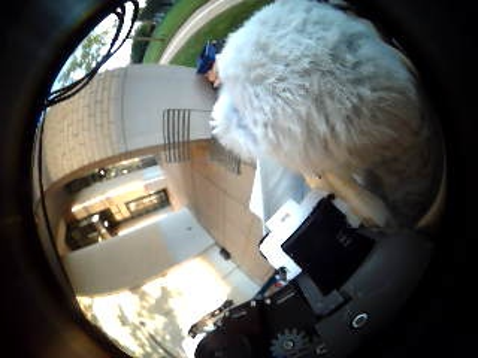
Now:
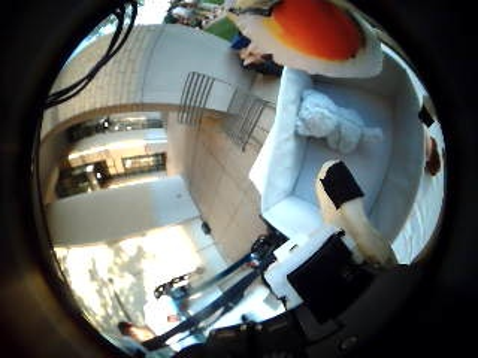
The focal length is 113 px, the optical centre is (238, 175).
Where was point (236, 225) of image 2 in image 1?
[254, 245]
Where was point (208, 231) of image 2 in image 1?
[228, 257]
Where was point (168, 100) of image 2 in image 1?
[152, 142]
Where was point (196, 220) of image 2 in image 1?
[213, 247]
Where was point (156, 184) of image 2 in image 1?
[164, 221]
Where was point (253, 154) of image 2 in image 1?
[250, 175]
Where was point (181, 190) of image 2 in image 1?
[190, 221]
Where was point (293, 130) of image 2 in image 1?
[282, 168]
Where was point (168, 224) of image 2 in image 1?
[186, 258]
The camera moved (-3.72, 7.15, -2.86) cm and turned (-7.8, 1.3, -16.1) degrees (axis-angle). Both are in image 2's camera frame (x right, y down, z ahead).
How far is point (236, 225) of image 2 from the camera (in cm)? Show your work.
Same point in image 1: (254, 245)
Lens distortion: too large to triangulate
Depth ≈ 185.9 cm
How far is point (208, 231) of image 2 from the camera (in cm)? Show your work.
Same point in image 1: (228, 257)
Lens distortion: too large to triangulate
Depth ≈ 276.6 cm
